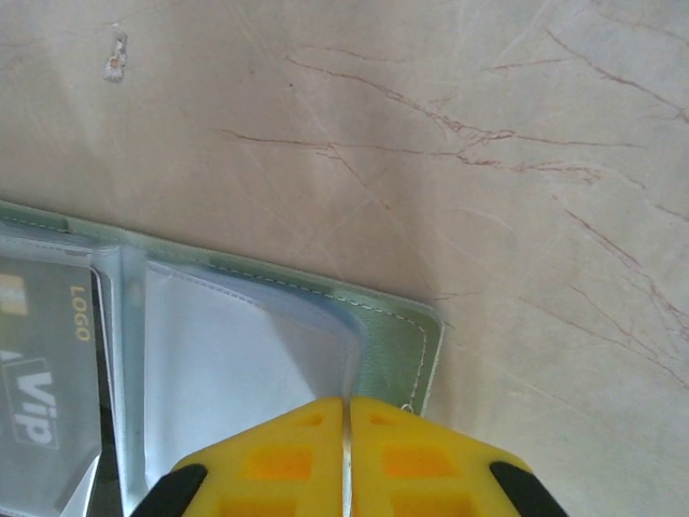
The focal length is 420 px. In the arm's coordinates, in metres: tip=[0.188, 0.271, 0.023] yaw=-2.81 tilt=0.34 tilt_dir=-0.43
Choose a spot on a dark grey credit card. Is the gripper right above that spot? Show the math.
Dark grey credit card: at (48, 372)
Going straight down, the gripper lands at: (357, 392)
Error right in the image ≈ -0.085 m
Error up in the image ≈ 0.000 m
Image right, in the arm's axes = (cos(yaw), sin(yaw)) = (cos(-2.81), sin(-2.81)) = (-0.946, -0.326)
Image up, in the arm's axes = (-sin(yaw), cos(yaw)) = (0.326, -0.946)
Move = error right × image right + error up × image up = -0.085 × (-0.946, -0.326) + 0.000 × (0.326, -0.946) = (0.080, 0.028) m
New position = tip + move = (0.188, 0.271) + (0.080, 0.028) = (0.268, 0.299) m
Distance to move = √(0.080² + 0.028²) = 0.085 m
Lined up (within 0.02 m)? 0.085 ≥ 0.02, so no
